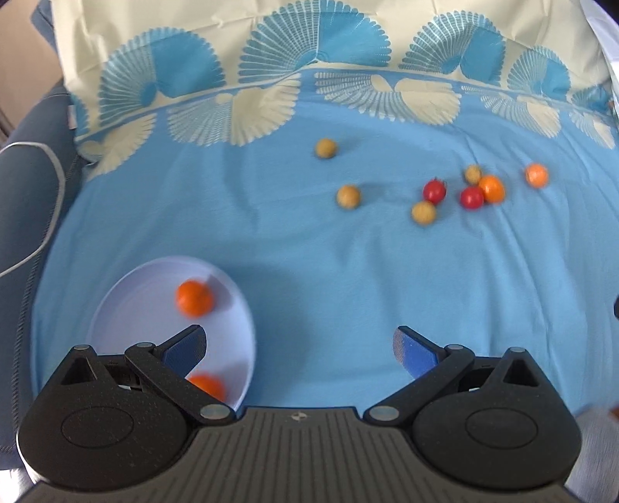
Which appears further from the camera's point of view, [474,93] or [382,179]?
[474,93]

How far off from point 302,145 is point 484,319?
1.041 ft

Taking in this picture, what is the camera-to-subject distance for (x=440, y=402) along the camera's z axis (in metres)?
0.06

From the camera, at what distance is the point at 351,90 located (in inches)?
16.39

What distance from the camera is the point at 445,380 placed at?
0.235 ft

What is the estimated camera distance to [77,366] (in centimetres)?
7.2

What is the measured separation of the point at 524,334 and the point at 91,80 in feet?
2.51

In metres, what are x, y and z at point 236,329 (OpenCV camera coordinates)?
(-0.062, 0.066, 0.261)

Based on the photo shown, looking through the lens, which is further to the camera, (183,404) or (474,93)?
(474,93)

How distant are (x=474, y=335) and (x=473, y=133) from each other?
32.5 centimetres

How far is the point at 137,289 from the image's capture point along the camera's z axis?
28.8cm

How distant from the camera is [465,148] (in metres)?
0.36

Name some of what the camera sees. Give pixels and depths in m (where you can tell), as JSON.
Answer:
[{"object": "white cable", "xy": [61, 187]}, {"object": "blue cloth", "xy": [310, 248], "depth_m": 0.309}, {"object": "pale blue plate", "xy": [147, 279], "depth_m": 0.291}]

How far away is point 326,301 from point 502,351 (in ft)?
0.63

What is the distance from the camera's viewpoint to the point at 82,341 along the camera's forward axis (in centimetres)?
27.0

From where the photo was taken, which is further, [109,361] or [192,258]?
[192,258]

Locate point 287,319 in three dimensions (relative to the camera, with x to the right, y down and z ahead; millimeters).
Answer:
(-14, 58, 275)

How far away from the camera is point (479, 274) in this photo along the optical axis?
0.897 ft
